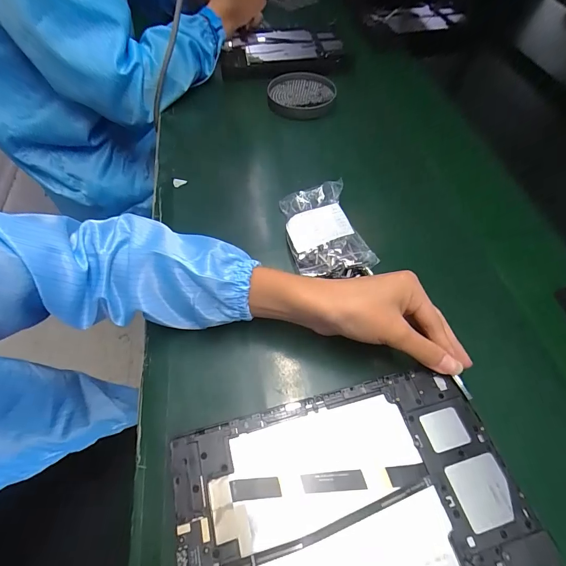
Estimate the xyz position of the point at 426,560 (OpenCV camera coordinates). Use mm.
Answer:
(94, 181, 219)

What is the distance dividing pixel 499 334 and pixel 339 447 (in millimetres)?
263

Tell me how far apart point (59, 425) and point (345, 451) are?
0.270 meters

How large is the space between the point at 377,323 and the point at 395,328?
0.65 inches

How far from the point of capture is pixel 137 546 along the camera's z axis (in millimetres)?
240

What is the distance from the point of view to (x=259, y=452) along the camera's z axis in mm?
255

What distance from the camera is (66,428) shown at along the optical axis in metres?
0.330

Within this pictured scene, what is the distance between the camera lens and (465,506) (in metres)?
0.237

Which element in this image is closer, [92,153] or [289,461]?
[289,461]

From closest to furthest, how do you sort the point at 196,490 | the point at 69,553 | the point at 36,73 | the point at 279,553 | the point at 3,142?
the point at 279,553 < the point at 196,490 < the point at 69,553 < the point at 36,73 < the point at 3,142

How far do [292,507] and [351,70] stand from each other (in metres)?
0.731

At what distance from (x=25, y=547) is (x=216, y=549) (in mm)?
215

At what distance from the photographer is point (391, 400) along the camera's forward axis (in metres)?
0.278

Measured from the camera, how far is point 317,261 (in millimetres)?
375

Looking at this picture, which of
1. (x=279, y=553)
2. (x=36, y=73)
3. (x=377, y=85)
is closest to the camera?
(x=279, y=553)

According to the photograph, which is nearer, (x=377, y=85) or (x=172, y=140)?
(x=172, y=140)

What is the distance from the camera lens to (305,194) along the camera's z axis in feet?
1.422

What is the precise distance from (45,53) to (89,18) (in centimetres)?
8.1

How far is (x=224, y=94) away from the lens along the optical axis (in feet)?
2.079

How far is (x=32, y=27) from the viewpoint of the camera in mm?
462

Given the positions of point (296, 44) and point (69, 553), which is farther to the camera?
point (296, 44)

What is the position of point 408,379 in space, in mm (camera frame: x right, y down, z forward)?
(107, 82, 287)

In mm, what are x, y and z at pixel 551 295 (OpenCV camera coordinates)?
(297, 14, 373)
